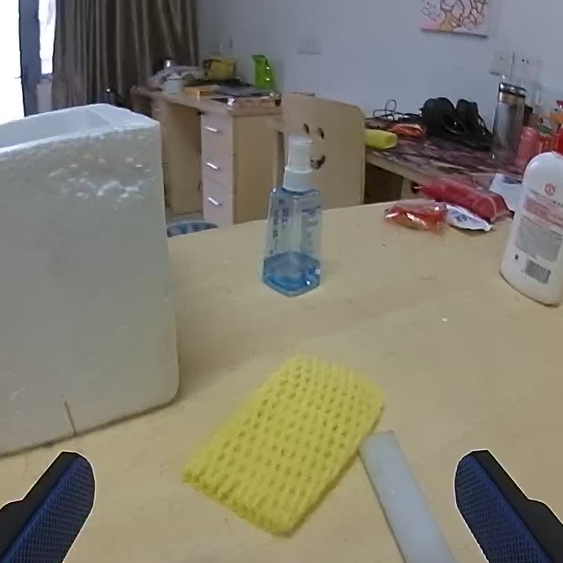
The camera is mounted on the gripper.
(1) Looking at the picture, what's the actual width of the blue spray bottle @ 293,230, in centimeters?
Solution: 4.4 centimeters
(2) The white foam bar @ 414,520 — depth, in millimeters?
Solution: 189 millimeters
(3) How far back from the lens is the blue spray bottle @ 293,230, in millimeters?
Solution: 343 millimeters
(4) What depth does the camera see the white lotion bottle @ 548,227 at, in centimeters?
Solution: 34.5 centimeters
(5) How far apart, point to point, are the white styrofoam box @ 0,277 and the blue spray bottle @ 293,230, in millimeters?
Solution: 231 millimeters
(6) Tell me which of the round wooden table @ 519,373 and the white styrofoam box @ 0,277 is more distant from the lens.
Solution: the round wooden table
